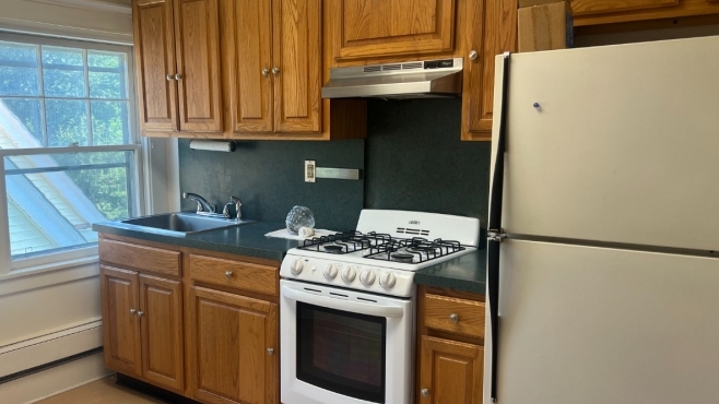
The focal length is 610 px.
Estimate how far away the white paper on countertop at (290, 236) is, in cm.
308.6
